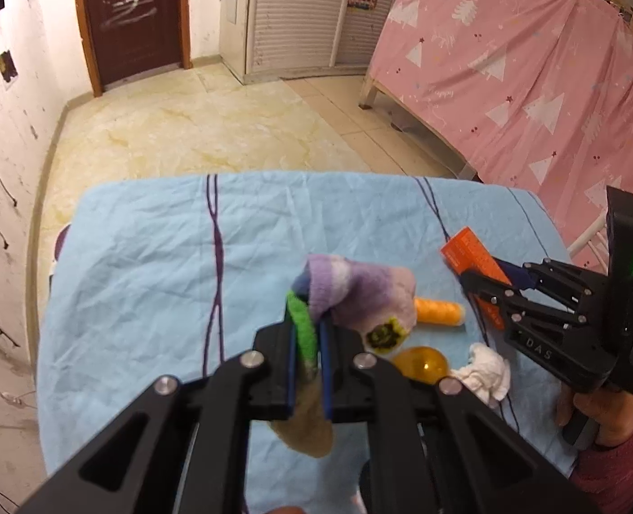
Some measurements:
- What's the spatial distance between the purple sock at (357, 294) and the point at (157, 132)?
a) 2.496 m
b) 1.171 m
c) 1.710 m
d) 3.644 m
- c
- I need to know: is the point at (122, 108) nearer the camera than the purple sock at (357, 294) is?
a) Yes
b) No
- b
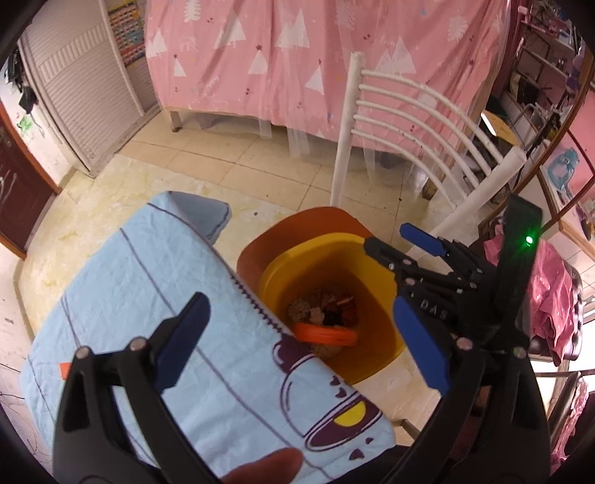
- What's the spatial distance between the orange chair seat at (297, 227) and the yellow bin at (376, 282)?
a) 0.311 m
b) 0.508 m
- a
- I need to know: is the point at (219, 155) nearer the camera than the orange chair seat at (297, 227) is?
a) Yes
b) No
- b
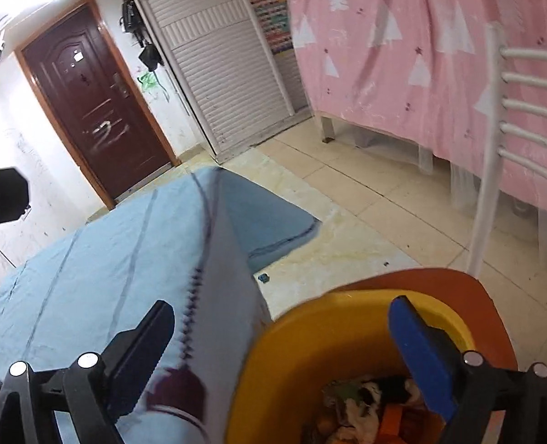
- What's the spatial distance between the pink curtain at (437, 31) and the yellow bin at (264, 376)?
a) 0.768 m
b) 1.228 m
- b
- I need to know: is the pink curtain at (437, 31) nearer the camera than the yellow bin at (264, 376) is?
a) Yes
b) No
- b
